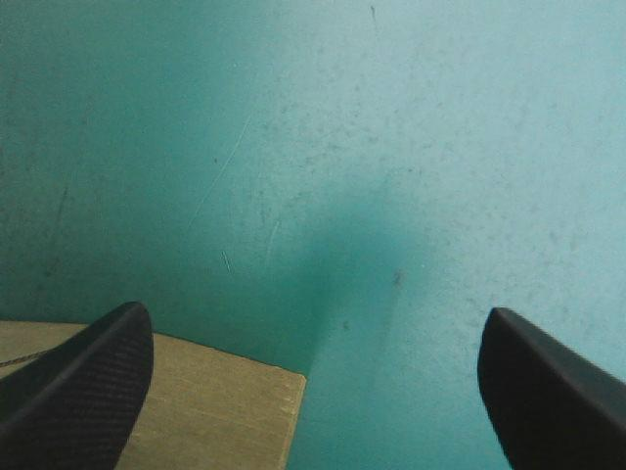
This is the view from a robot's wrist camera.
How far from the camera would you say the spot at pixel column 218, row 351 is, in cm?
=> About 27.0 cm.
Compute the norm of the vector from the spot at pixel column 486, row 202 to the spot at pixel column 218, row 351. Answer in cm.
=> About 16.6 cm.
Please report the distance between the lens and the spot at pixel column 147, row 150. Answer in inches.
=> About 10.8 in.
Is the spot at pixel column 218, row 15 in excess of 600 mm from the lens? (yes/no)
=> No.
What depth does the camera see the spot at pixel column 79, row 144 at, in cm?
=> About 27.7 cm.
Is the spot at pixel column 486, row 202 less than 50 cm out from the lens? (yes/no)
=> Yes.
